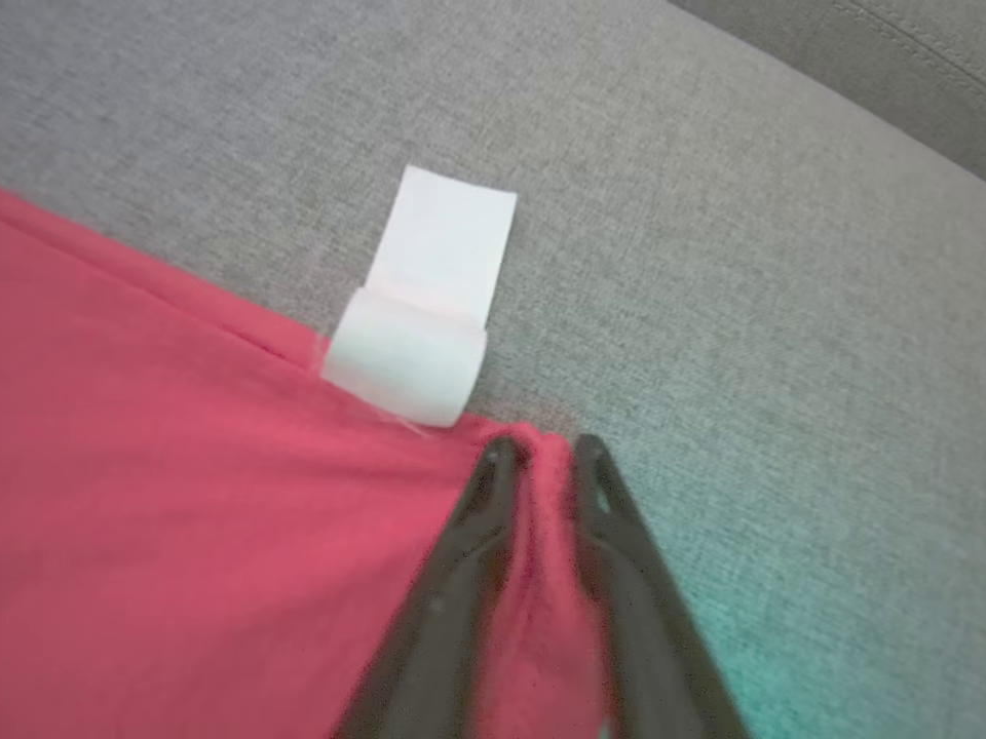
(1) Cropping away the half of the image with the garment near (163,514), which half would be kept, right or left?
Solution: Right.
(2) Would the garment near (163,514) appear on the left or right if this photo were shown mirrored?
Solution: Right.
